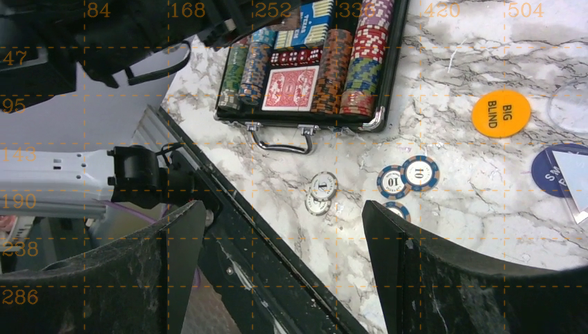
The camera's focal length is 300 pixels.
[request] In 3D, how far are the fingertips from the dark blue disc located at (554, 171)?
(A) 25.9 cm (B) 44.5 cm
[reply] A
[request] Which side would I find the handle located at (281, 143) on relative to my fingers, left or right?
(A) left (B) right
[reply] A
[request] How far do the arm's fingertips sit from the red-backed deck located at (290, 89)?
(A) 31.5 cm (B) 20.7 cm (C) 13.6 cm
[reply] A
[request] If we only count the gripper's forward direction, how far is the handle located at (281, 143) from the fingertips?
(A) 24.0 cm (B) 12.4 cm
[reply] A
